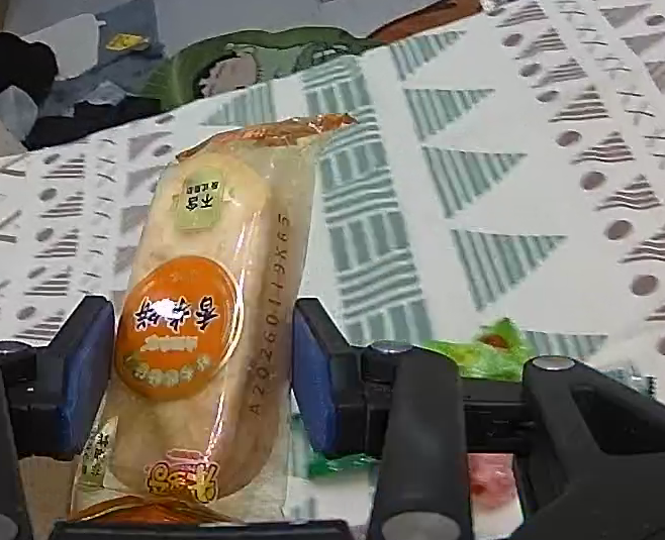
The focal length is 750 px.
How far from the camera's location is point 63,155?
0.696 meters

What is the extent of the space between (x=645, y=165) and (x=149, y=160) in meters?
0.420

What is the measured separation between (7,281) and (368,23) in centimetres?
111.3

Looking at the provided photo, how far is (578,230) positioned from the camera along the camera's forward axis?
19.19 inches

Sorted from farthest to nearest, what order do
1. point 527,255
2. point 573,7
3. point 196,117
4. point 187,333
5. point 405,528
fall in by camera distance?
point 196,117 → point 573,7 → point 527,255 → point 187,333 → point 405,528

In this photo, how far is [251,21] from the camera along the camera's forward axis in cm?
165.0

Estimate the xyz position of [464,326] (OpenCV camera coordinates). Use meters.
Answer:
(0.083, 0.037, 0.470)

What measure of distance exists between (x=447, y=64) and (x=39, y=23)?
167.2cm

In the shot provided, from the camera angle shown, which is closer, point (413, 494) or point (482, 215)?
point (413, 494)

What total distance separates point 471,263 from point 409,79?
0.208 m

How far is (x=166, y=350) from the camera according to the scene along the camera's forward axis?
128 mm

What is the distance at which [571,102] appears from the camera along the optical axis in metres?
0.557

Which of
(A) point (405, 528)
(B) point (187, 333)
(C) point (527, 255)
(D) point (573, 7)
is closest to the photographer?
(A) point (405, 528)

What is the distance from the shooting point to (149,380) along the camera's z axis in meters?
0.127

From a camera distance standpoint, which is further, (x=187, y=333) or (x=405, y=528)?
(x=187, y=333)

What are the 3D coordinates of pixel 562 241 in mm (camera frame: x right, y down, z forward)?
(153, -14, 487)

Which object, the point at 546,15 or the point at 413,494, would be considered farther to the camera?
the point at 546,15

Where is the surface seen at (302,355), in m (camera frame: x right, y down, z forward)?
(-0.005, 0.014, 0.123)

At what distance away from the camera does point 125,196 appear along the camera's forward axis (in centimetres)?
64.1

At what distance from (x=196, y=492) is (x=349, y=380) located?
3.3 cm

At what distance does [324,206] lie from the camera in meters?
0.571

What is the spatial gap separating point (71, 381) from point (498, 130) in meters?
0.506

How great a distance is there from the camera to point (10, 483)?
0.064 m
